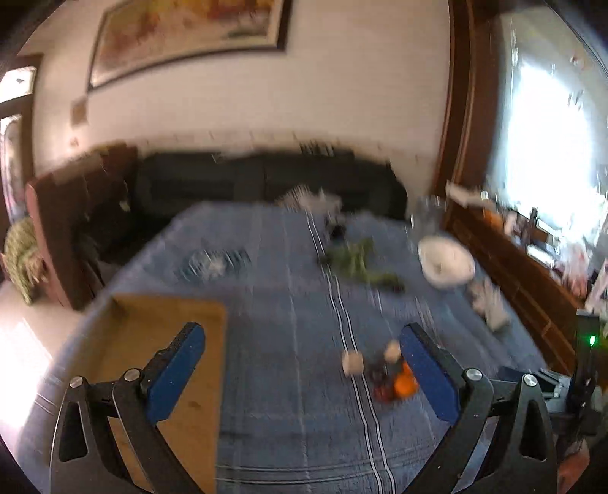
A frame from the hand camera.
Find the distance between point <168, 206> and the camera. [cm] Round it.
~132 centimetres.

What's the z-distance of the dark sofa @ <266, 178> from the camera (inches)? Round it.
~52 inches.

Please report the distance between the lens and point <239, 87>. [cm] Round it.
~125 centimetres.

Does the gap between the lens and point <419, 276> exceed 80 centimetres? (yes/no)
No.

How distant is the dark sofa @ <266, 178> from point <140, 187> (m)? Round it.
~0.91 metres.

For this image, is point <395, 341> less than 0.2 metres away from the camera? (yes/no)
No.

